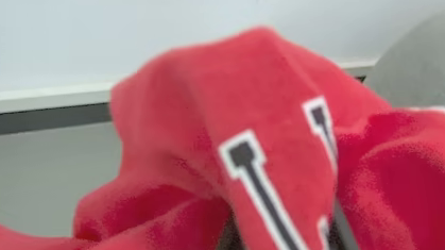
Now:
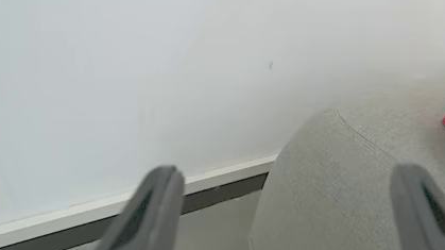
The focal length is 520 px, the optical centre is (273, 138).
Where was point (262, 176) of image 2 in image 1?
[359, 78]
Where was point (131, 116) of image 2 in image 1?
out of view
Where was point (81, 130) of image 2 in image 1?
[196, 2]
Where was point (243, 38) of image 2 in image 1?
out of view
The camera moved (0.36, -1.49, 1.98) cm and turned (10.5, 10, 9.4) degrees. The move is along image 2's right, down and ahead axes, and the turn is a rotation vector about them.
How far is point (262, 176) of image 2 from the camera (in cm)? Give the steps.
In image 1: (359, 78)
Lens distortion: small
With the camera's turn undone = (359, 78) rotated by (-10.5, -10, -9.4) degrees = (264, 168)
Shift in y = 168 - 176 = -8 px, too small to triangulate
Depth by eye ≈ 90.5 cm
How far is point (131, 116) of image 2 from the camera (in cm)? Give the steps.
In image 1: out of view, so can't triangulate
Depth by eye ≈ 67.1 cm
